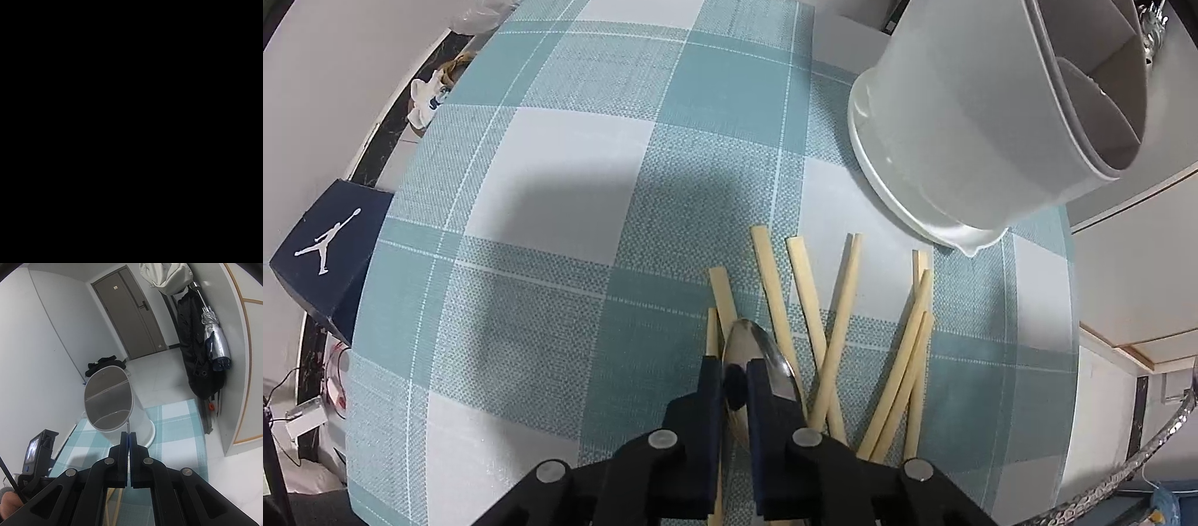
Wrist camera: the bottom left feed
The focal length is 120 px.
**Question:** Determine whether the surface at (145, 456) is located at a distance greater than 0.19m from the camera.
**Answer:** no

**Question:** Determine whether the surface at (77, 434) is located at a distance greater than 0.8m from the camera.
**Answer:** no

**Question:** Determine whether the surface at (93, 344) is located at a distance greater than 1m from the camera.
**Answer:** yes

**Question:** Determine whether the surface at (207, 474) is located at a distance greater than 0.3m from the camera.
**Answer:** no

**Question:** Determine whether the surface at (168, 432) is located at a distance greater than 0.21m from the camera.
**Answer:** yes

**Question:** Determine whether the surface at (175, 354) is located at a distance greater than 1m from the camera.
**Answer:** yes

